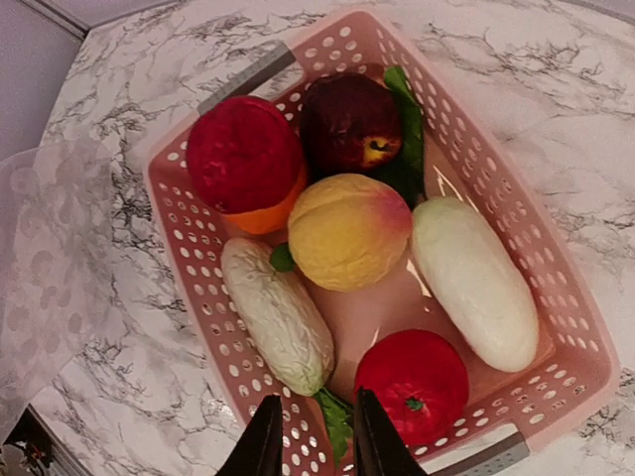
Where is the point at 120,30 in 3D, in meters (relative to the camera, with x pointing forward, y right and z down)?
(0.453, -0.324, -0.352)

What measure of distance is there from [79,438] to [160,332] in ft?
0.854

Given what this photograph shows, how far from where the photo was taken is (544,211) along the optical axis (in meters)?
0.146

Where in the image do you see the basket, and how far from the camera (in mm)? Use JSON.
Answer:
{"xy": [571, 327], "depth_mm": 157}

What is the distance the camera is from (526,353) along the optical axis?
0.555ft

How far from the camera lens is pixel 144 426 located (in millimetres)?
311

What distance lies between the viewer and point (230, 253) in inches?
9.64

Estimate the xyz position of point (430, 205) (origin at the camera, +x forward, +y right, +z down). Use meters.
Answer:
(0.207, 0.076, -0.019)

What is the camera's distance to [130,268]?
0.345 meters

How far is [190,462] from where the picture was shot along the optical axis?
285 mm

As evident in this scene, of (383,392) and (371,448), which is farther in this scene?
(383,392)

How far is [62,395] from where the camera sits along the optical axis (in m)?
0.374

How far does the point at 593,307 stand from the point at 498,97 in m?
0.187

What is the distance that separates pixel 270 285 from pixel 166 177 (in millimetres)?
124

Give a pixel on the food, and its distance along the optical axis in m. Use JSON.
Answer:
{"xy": [346, 230], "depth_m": 0.188}

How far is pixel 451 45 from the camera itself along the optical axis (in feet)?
0.846

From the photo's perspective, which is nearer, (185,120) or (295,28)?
(185,120)

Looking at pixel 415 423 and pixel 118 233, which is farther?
pixel 118 233

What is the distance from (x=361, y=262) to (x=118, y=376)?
324 millimetres
